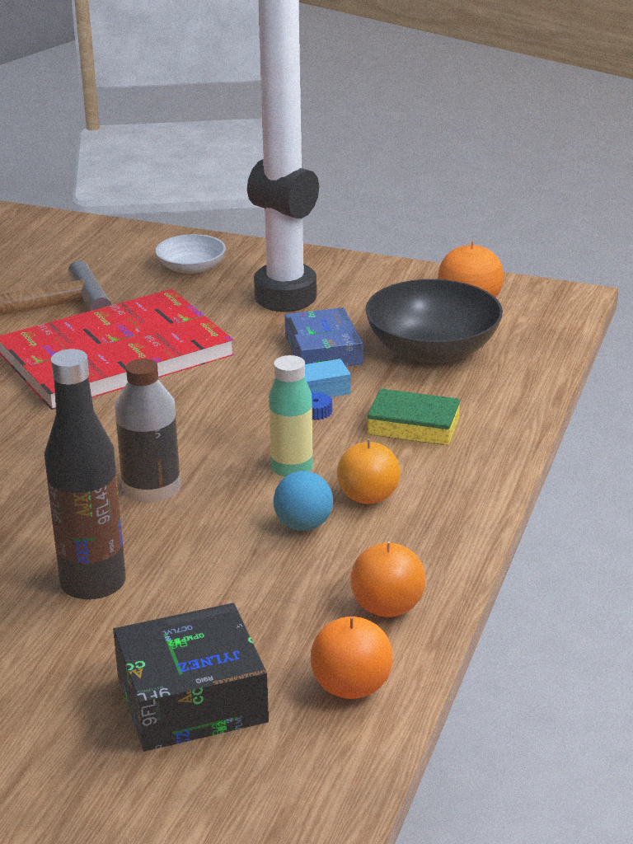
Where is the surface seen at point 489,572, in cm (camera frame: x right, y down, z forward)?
(15.9, 13.7, 141.7)

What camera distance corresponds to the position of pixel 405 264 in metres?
1.97

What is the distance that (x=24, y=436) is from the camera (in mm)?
1626

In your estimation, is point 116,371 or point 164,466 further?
point 116,371

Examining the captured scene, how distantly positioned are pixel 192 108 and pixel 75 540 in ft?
11.46

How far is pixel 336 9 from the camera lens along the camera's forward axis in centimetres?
551.5

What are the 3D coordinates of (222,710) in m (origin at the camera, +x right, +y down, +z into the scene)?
(-0.074, 0.229, 1.226)

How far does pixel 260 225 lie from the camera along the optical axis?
3.95 metres

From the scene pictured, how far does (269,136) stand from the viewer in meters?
1.76

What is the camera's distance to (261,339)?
1803 mm

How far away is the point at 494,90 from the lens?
15.722ft

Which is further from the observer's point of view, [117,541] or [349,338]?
[349,338]

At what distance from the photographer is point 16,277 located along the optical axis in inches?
76.77

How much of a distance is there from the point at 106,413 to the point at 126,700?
1.532 feet

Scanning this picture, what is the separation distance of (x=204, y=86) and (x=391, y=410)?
3.43 m

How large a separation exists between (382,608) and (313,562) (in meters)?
0.12
